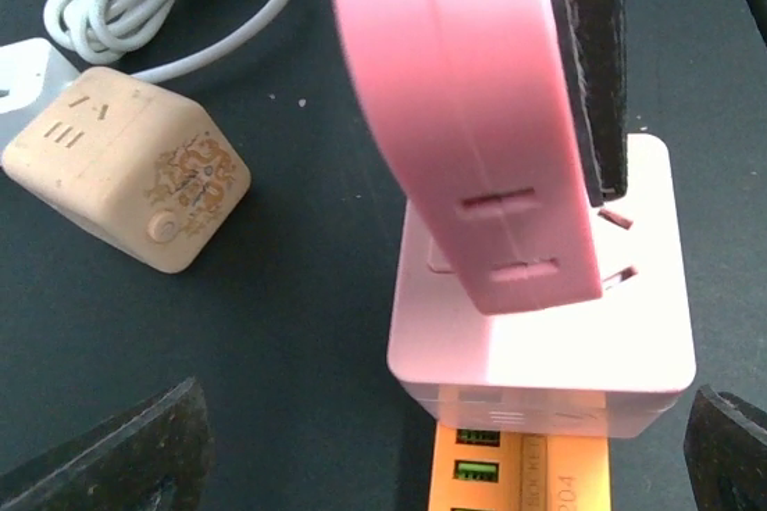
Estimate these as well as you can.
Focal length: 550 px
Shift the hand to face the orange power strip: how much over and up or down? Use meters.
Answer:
0.019 m right; 0.055 m down
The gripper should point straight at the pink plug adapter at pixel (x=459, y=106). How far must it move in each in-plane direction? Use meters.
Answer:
0.001 m right; 0.061 m up
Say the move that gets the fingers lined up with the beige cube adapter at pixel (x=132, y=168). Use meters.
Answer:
0.112 m left; 0.010 m up
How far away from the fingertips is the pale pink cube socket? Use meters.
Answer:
0.025 m
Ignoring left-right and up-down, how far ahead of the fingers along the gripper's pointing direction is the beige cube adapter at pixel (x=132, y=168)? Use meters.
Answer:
0.107 m
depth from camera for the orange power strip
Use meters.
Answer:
0.146 m
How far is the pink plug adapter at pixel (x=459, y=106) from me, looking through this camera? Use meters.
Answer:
0.044 m
